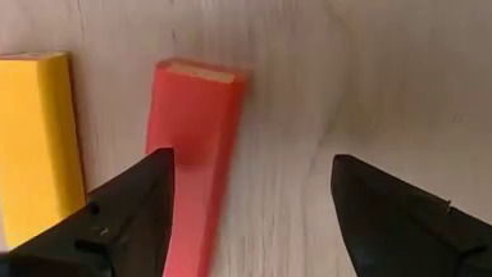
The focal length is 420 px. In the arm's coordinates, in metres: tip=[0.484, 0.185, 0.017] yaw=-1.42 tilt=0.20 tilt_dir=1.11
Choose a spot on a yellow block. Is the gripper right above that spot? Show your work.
Yellow block: pixel (39, 144)
Where the gripper would land: (269, 151)
Offset right in the image ≈ -0.065 m
Offset up in the image ≈ 0.005 m
Image right, in the arm's axes = (cos(yaw), sin(yaw)) = (cos(-1.42), sin(-1.42)) = (0.150, -0.989)
Image up, in the arm's axes = (-sin(yaw), cos(yaw)) = (0.989, 0.150)
Move = offset right × image right + offset up × image up = -0.065 × (0.150, -0.989) + 0.005 × (0.989, 0.150) = (-0.005, 0.065) m
Target = tip + move = (0.484, 0.185) + (-0.005, 0.065) = (0.479, 0.250) m
Length of the move = √((-0.005)² + 0.065²) = 0.065 m
Lined up (within 0.02 m)? 0.065 ≥ 0.02, so no
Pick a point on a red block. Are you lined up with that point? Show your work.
Red block: pixel (192, 175)
Where the gripper would land: (269, 151)
Offset right in the image ≈ -0.021 m
Offset up in the image ≈ -0.003 m
Image right, in the arm's axes = (cos(yaw), sin(yaw)) = (cos(-1.42), sin(-1.42)) = (0.150, -0.989)
Image up, in the arm's axes = (-sin(yaw), cos(yaw)) = (0.989, 0.150)
Move = offset right × image right + offset up × image up = -0.021 × (0.150, -0.989) + (-0.003) × (0.989, 0.150) = (-0.006, 0.020) m
Target = tip + move = (0.484, 0.185) + (-0.006, 0.020) = (0.478, 0.205) m
Length of the move = √((-0.006)² + 0.020²) = 0.021 m
Lined up (within 0.02 m)? 0.021 ≥ 0.02, so no
